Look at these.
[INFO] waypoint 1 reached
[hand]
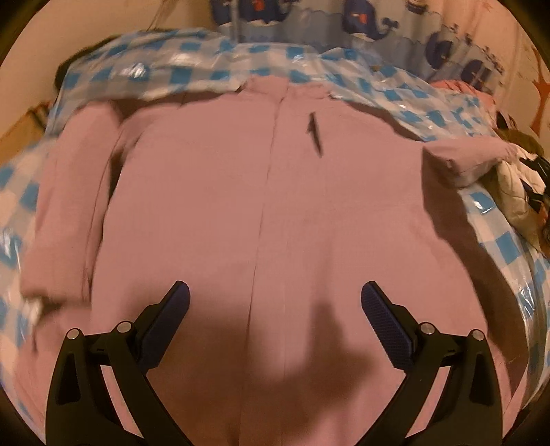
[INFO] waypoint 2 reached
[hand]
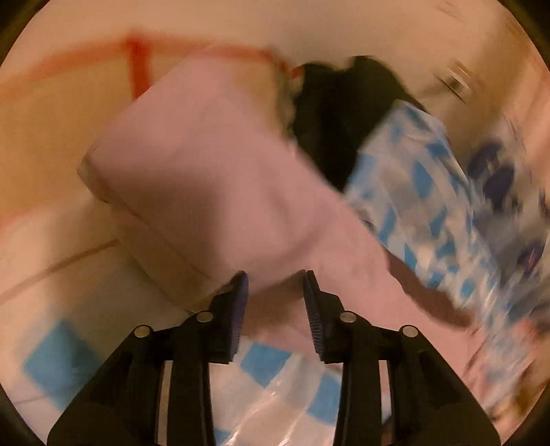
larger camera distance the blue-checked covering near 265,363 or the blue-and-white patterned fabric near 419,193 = blue-and-white patterned fabric
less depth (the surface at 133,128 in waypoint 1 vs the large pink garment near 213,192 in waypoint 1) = large pink garment near 213,192 in waypoint 1
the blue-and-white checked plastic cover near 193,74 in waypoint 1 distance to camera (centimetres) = 41
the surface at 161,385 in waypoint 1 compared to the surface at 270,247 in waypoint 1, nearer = surface at 161,385 in waypoint 1
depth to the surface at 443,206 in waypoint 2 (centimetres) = 29
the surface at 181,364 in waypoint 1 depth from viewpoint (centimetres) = 11
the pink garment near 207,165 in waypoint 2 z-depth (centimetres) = 13
